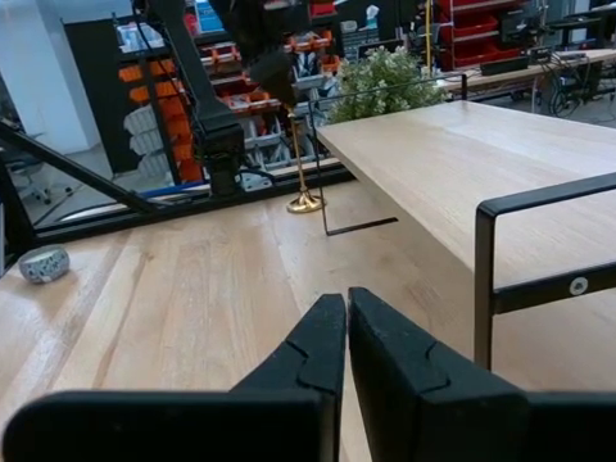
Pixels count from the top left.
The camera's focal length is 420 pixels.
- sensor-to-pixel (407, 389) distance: 2.4 inches.
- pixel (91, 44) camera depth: 140.4 inches.
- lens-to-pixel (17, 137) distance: 25.6 inches.
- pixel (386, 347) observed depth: 2.8 inches.
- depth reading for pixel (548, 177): 9.8 inches.
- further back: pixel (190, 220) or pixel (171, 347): Pixel (190, 220).
